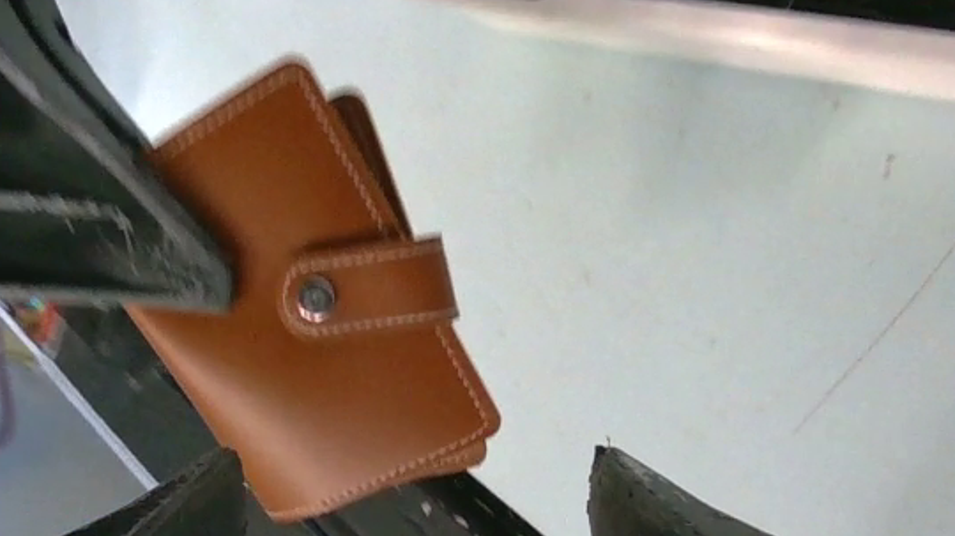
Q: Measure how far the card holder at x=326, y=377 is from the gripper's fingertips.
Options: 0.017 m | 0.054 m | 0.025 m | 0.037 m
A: 0.054 m
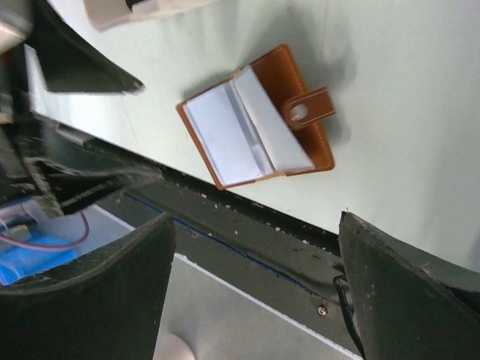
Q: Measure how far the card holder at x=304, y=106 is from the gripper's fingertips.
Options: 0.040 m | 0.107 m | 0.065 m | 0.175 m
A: 0.107 m
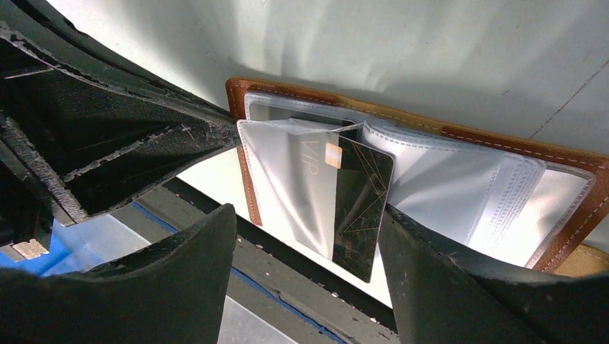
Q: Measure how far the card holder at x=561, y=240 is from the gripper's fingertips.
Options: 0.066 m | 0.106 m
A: 0.106 m
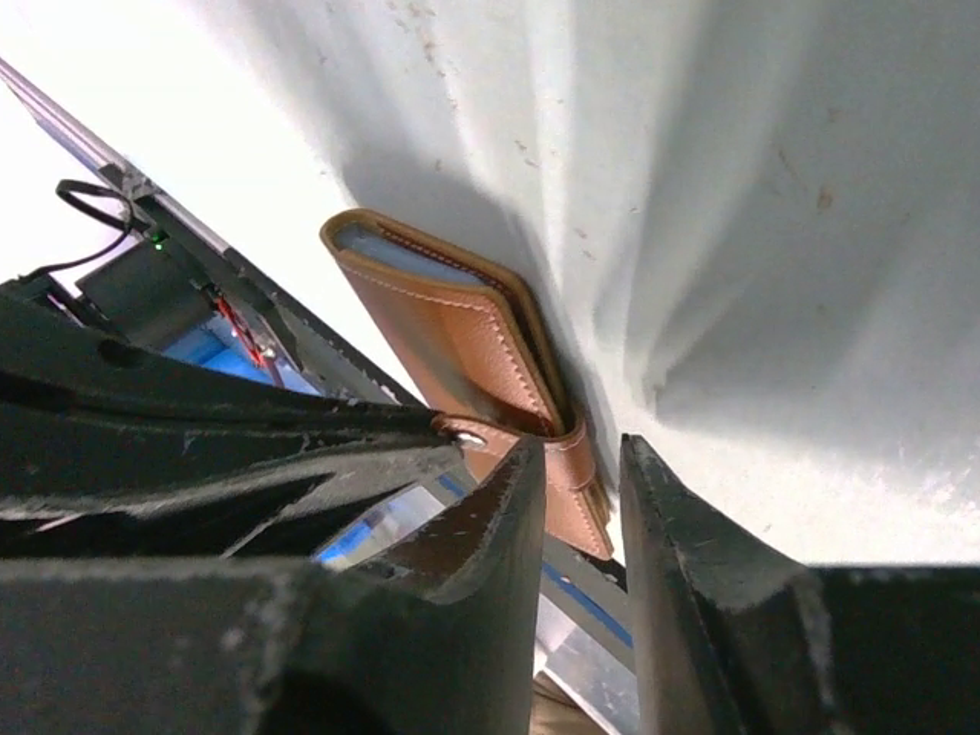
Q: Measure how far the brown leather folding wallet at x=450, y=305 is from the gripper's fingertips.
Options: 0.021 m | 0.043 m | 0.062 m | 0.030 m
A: 0.043 m
